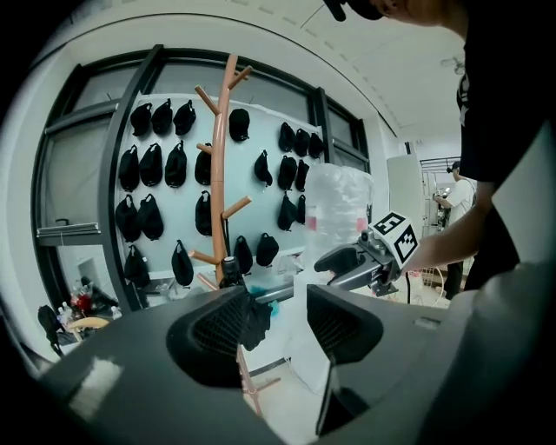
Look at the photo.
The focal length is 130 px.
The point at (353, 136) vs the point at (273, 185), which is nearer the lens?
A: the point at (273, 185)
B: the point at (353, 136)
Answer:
A: the point at (273, 185)
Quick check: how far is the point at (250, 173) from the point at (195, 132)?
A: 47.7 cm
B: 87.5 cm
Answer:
A: 47.7 cm
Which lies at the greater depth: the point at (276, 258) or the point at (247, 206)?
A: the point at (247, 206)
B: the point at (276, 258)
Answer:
B: the point at (276, 258)
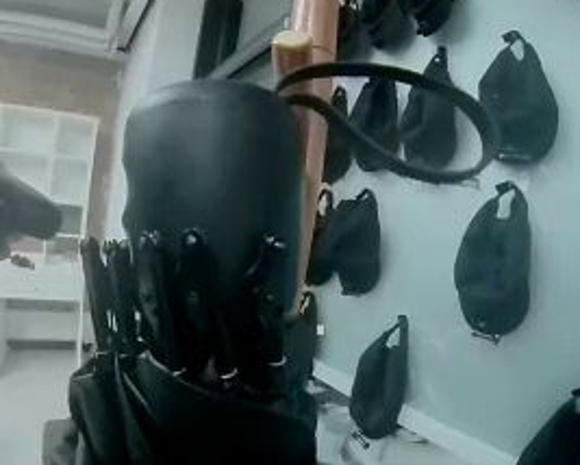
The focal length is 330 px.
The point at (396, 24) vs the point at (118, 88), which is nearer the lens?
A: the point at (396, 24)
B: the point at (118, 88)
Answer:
A: the point at (396, 24)
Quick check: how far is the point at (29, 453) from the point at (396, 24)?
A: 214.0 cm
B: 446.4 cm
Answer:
A: 214.0 cm
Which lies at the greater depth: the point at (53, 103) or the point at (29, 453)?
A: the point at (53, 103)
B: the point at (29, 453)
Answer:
A: the point at (53, 103)
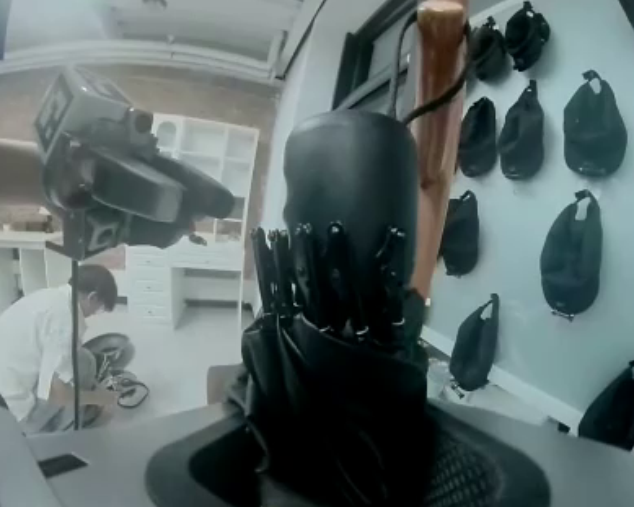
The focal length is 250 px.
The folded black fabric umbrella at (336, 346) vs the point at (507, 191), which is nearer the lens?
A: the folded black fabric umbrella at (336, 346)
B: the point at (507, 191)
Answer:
A: the folded black fabric umbrella at (336, 346)
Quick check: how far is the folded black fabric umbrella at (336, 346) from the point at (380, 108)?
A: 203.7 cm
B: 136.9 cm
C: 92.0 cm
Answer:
B: 136.9 cm
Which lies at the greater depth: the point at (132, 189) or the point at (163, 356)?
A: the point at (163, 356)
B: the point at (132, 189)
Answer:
A: the point at (163, 356)
